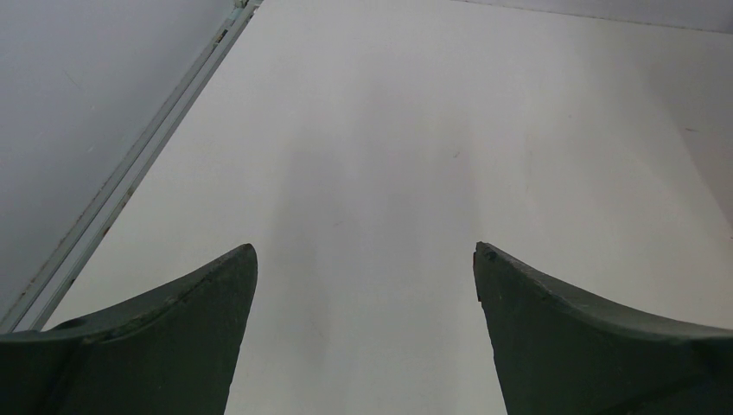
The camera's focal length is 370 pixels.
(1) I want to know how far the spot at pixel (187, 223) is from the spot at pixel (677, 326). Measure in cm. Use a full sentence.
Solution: Taking depth into account, the spot at pixel (187, 223) and the spot at pixel (677, 326) are 27.6 cm apart.
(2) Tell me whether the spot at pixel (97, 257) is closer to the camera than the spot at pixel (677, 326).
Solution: Nope
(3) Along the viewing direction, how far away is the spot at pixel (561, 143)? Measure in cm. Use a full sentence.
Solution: From the look of it, the spot at pixel (561, 143) is 31.9 cm from the camera.
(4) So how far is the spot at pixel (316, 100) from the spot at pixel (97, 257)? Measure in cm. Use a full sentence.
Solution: The 3D distance between the spot at pixel (316, 100) and the spot at pixel (97, 257) comes to 21.2 cm.
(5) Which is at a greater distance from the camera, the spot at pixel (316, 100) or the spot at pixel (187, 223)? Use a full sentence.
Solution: Of the spot at pixel (316, 100) and the spot at pixel (187, 223), the one farther from the camera is the spot at pixel (316, 100).
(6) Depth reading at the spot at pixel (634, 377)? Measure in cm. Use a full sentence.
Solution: Measured from the camera, the spot at pixel (634, 377) is 6.2 cm away.
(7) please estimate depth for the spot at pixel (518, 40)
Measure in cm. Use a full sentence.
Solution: The spot at pixel (518, 40) appears at a camera distance of 40.3 cm.
